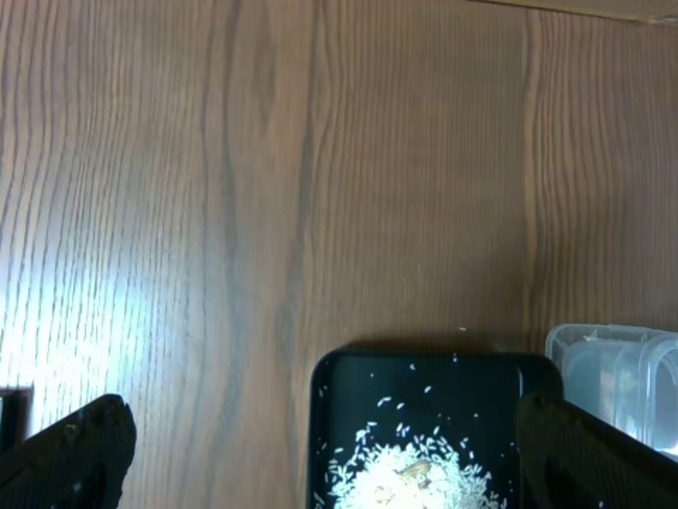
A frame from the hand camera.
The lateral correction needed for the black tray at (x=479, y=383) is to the right.
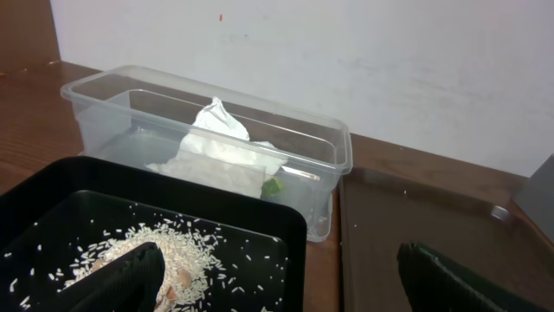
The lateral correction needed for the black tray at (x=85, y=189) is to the left.
